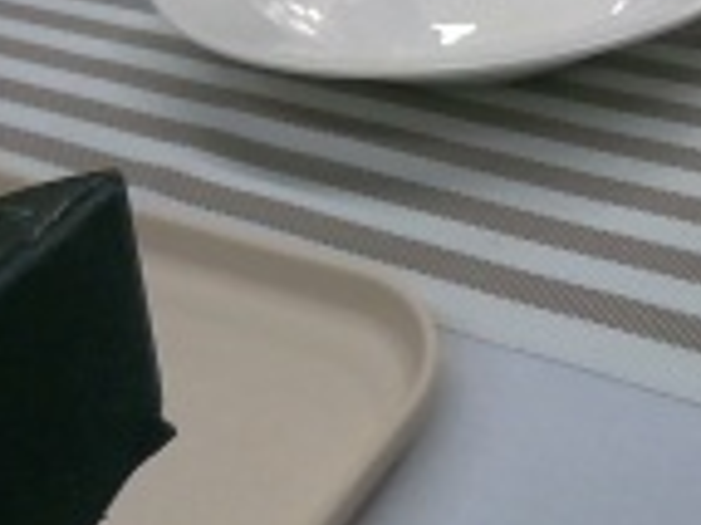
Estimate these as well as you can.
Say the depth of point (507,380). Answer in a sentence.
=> Along the camera's viewing axis, point (507,380) is 9.6 inches out.
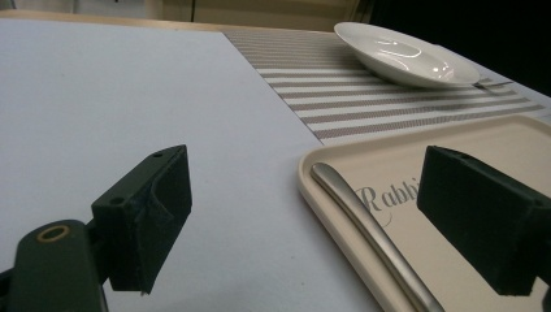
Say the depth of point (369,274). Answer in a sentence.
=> Along the camera's viewing axis, point (369,274) is 5.5 inches out.
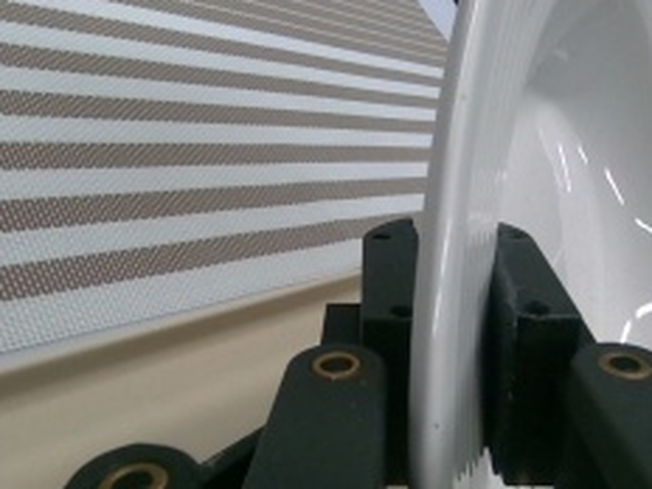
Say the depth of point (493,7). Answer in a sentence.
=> Along the camera's viewing axis, point (493,7) is 3.0 inches out.
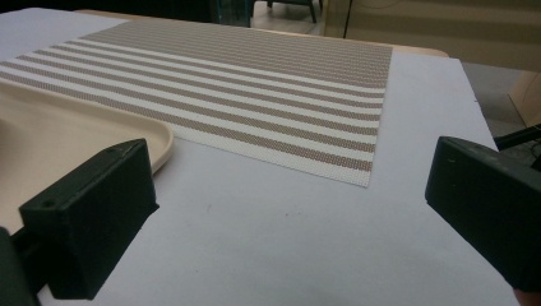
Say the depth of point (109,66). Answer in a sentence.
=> Along the camera's viewing axis, point (109,66) is 13.2 inches out.
